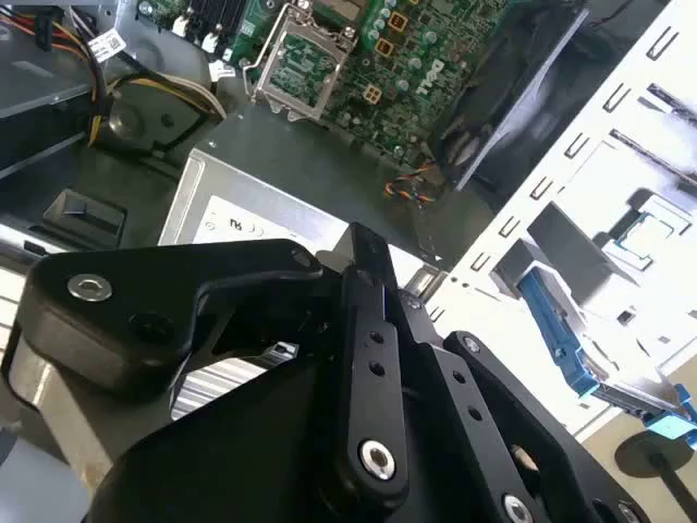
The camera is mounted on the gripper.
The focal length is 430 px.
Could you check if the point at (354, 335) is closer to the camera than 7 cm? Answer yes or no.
No.
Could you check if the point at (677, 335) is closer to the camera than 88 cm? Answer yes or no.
Yes.
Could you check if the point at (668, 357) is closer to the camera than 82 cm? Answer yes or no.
Yes.
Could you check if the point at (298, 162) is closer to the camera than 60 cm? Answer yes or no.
Yes.
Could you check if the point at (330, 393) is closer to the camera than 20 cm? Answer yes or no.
Yes.
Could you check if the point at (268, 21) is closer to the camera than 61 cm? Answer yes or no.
Yes.
